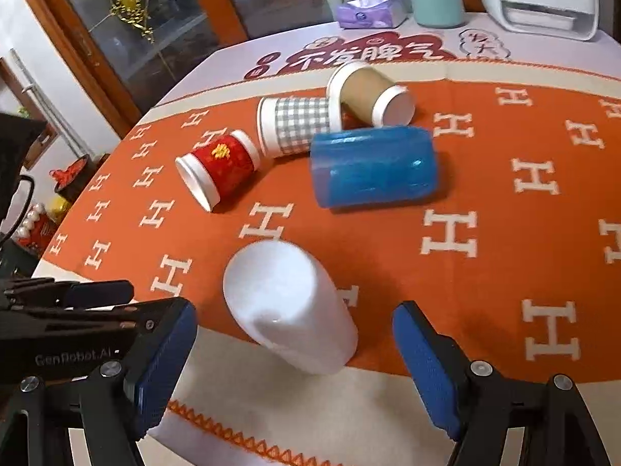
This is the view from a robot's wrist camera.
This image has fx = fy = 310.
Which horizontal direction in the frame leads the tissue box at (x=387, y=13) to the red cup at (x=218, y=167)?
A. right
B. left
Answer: B
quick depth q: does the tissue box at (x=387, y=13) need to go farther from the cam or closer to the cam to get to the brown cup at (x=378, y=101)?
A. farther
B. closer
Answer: B
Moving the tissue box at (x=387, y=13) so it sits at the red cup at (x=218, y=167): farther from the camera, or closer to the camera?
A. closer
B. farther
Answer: A
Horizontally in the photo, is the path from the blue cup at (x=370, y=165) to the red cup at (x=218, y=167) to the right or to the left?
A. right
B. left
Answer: B
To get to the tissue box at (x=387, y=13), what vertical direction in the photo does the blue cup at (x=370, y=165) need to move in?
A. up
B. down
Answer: A
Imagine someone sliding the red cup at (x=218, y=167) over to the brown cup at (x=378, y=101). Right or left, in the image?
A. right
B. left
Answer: A
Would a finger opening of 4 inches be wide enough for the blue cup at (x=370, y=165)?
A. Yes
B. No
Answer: A
